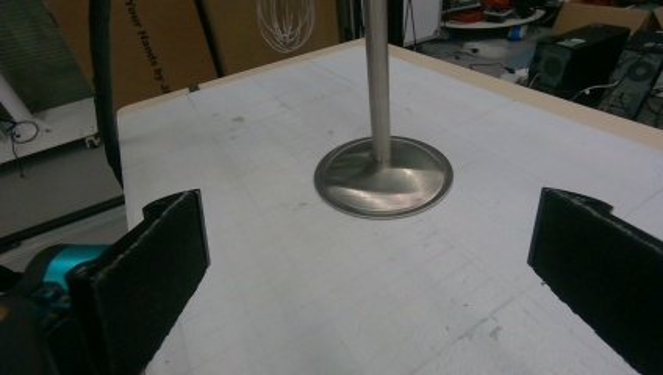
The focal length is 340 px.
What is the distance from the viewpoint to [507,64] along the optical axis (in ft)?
7.39

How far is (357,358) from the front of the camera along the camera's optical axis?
8.59 inches

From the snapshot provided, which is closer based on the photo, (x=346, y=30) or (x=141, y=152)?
(x=141, y=152)

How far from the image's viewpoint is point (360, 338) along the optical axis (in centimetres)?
22.8

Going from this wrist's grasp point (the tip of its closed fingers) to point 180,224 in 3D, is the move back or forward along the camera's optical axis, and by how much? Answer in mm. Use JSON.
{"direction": "back", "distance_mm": 32}

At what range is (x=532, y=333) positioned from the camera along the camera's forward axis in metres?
0.22

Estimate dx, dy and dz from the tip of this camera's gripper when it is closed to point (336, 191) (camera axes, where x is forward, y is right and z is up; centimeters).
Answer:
(23.5, -0.3, 0.2)

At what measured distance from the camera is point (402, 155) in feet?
1.25

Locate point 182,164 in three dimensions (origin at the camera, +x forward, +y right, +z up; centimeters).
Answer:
(43.0, -18.9, 2.8)

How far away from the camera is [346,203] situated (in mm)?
330

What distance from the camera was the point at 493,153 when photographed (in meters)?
0.37

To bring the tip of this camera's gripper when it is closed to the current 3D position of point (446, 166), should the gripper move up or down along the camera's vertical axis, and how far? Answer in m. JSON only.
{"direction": "up", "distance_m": 0.029}

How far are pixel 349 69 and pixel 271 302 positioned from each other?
0.48 meters

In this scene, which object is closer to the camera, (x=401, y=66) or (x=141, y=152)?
(x=141, y=152)

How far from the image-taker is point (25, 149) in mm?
1914

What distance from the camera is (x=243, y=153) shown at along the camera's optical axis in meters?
0.43

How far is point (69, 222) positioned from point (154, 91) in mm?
690

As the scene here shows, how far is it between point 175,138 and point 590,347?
19.97 inches

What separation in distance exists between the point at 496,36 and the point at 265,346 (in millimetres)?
3112

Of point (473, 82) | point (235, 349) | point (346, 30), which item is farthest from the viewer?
point (346, 30)

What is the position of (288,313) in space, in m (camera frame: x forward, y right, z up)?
(0.249, -0.031, -0.093)

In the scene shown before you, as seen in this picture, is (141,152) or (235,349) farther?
(141,152)

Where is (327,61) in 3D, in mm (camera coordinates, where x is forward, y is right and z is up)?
(673, -7, 248)

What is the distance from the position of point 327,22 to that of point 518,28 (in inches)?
64.84

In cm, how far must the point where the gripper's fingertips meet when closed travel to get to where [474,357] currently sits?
16.1

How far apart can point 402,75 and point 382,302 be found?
17.19 inches

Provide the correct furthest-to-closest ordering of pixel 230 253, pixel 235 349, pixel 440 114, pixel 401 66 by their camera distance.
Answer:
pixel 401 66, pixel 440 114, pixel 230 253, pixel 235 349
